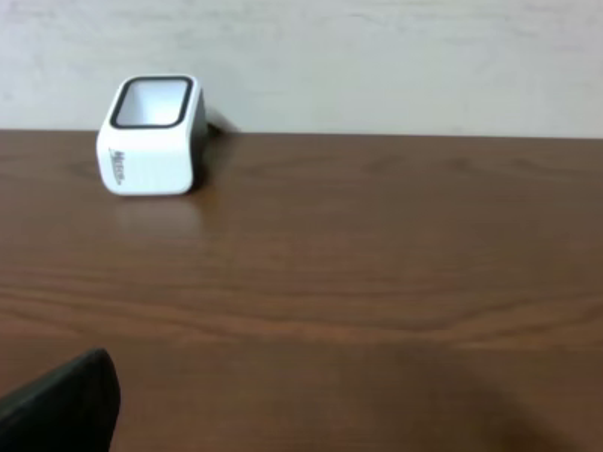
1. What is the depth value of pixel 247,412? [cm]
Around 28.1 cm.
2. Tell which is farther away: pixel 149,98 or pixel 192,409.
Pixel 149,98.
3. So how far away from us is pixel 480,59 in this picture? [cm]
Around 53.1 cm.
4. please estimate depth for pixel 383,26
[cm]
Around 52.8 cm.
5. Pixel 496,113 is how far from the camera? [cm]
Around 56.2 cm.
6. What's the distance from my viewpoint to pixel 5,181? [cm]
Around 54.1 cm.
